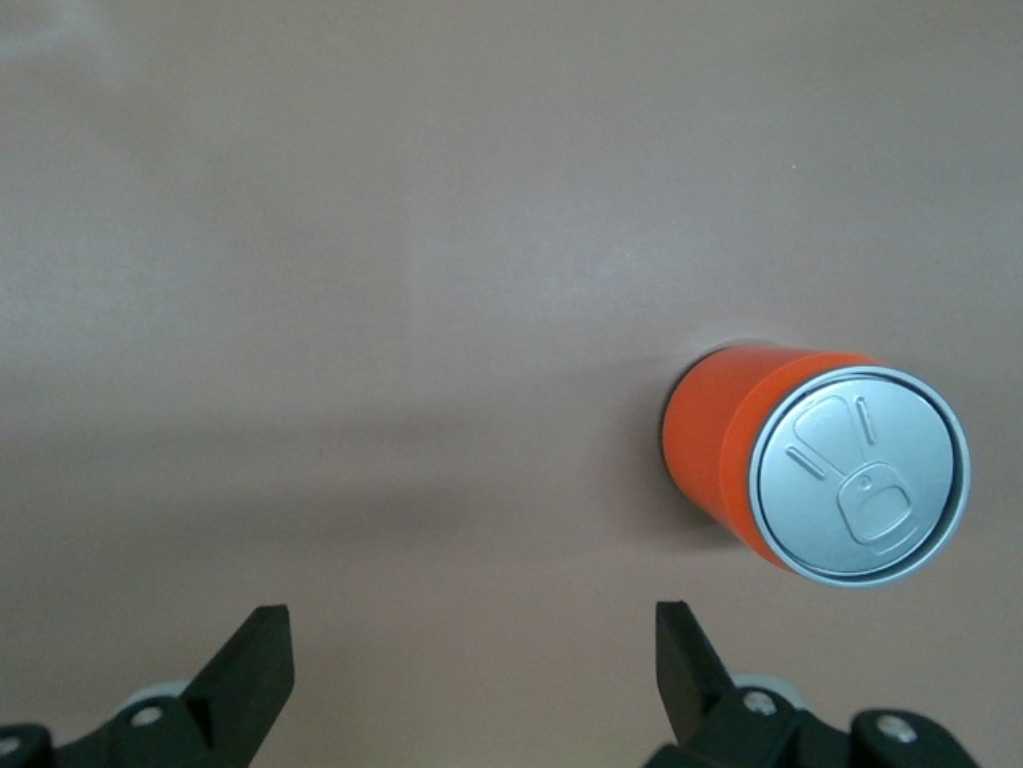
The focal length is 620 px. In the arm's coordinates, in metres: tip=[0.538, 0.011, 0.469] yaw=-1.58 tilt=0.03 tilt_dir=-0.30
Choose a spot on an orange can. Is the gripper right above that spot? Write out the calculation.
Orange can: at (816, 469)
Spot straight below the gripper: (496, 406)
Error right in the picture ≈ 0.236 m
Error up in the picture ≈ -0.029 m
Picture right, in the arm's axes = (cos(yaw), sin(yaw)) = (cos(-1.58), sin(-1.58)) = (-0.009, -1.000)
Picture up, in the arm's axes = (-sin(yaw), cos(yaw)) = (1.000, -0.009)
Move = error right * picture right + error up * picture up = 0.236 * (-0.009, -1.000) + (-0.029) * (1.000, -0.009) = (-0.031, -0.236) m
Goal = tip + move = (0.538, 0.011) + (-0.031, -0.236) = (0.507, -0.225) m
Length of the move = sqrt((-0.031)^2 + (-0.236)^2) = 0.238 m
Lined up (within 0.02 m)? 0.238 >= 0.02, so no
